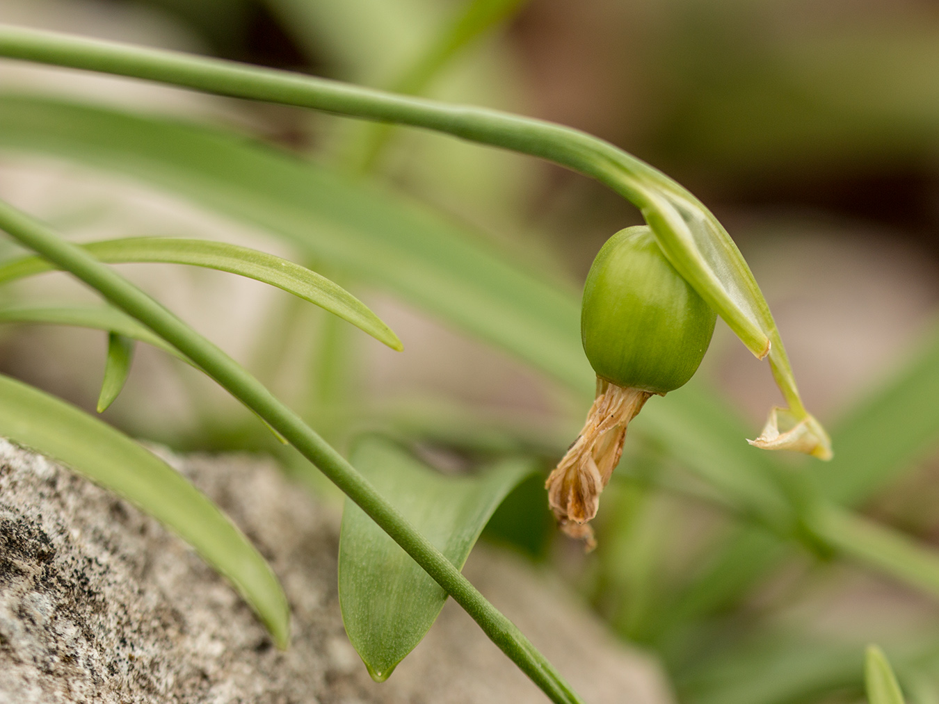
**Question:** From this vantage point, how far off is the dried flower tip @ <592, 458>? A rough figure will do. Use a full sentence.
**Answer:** The dried flower tip @ <592, 458> appears at a camera distance of 11 cm.

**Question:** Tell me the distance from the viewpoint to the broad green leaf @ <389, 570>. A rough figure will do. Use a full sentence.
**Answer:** Looking through the camera, the broad green leaf @ <389, 570> is about 11 cm away.

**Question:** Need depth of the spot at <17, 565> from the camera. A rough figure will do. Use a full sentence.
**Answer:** Seen from the camera, the spot at <17, 565> lies at a depth of 11 cm.

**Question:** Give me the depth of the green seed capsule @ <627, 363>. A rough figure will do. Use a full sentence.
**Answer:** The camera is separated from the green seed capsule @ <627, 363> by 10 cm.

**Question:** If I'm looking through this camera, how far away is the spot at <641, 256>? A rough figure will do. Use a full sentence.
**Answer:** The camera's distance to the spot at <641, 256> comes out to 10 cm.

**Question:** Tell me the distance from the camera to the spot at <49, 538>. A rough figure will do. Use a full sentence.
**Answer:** Measured from the camera, the spot at <49, 538> is 11 cm away.

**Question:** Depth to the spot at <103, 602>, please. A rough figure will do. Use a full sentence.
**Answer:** The photo places the spot at <103, 602> at a depth of 11 cm.

